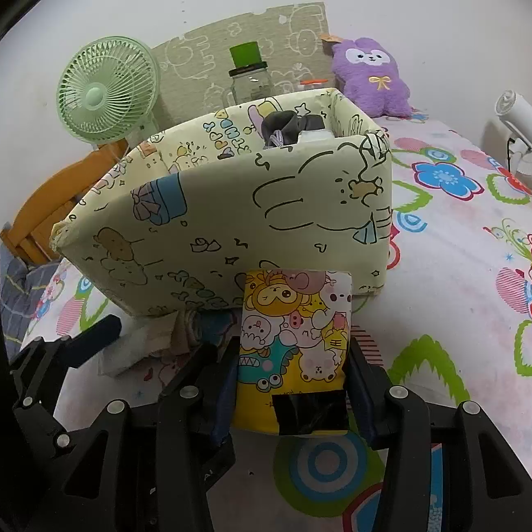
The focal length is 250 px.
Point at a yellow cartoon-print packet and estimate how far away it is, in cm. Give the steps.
Pixel: (295, 348)
Edge pixels: (239, 347), (346, 356)
Apparent size = √((346 - 239)² + (356 - 347)²) = 107 px
Real size ≈ 4.4 cm
Distance = focal length · real size / apparent size = 250 · 4.4 / 107 = 10.3 cm
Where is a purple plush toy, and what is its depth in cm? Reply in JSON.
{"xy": [373, 78], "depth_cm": 33.5}
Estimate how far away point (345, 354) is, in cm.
9.8
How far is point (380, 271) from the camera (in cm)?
12.8
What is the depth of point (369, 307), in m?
0.144
